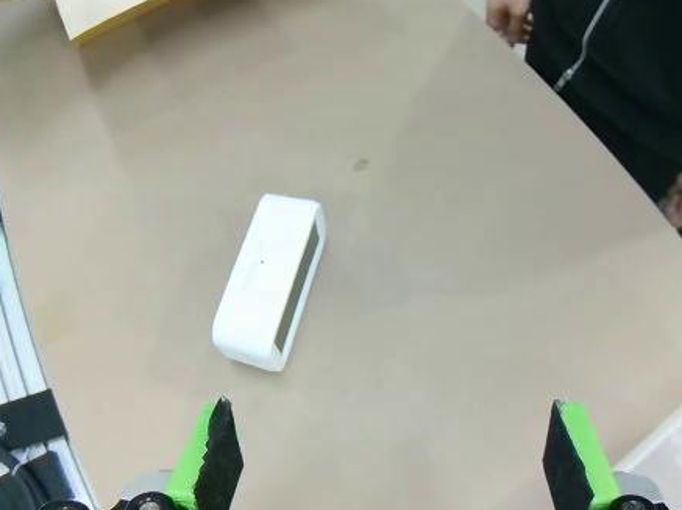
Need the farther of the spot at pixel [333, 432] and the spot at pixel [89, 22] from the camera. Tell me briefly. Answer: I'd go with the spot at pixel [89, 22].
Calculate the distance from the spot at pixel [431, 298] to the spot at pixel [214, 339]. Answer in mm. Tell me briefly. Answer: It's about 191 mm.
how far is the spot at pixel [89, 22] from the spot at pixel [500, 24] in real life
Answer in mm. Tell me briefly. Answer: roughly 564 mm
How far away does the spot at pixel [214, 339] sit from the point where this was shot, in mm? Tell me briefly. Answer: Depth: 415 mm.
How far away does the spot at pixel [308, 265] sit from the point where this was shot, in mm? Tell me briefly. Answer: 463 mm.
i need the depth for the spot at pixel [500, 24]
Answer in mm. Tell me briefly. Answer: I'd estimate 766 mm.
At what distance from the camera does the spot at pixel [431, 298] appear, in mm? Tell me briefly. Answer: It's roughly 490 mm from the lens.
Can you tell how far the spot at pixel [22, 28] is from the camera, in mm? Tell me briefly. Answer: Somewhere near 671 mm.
